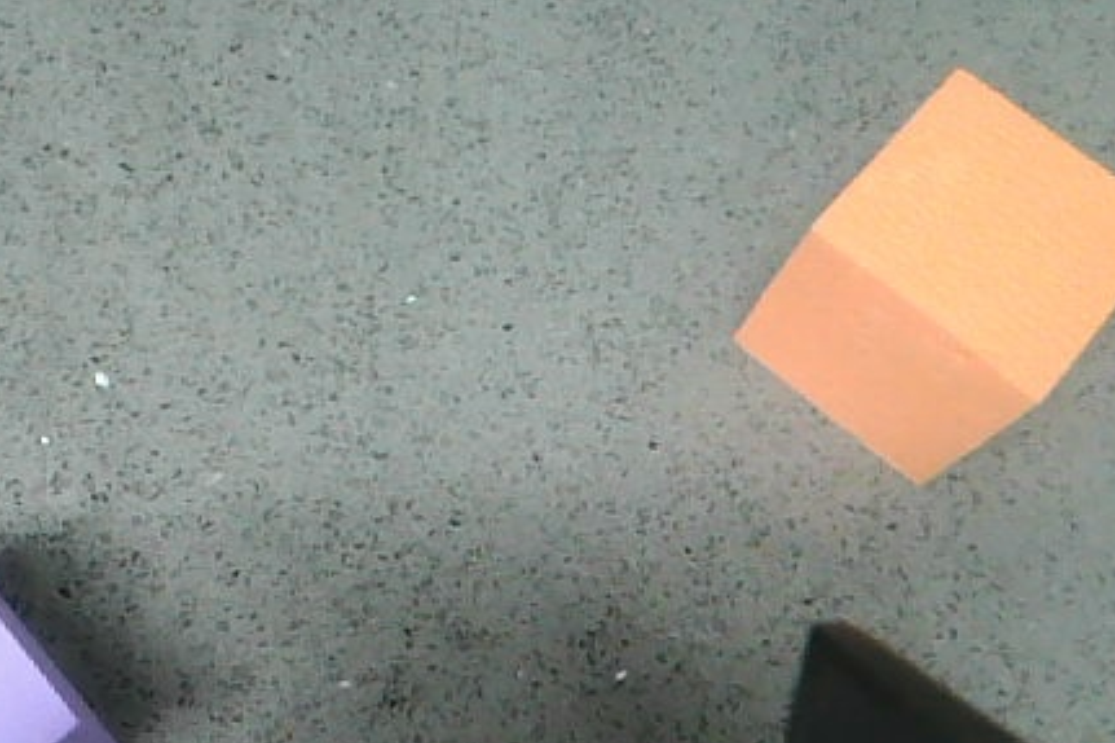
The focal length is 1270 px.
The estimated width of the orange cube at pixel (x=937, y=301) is 0.059 meters.
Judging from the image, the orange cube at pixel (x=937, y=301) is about 0.083 meters long.
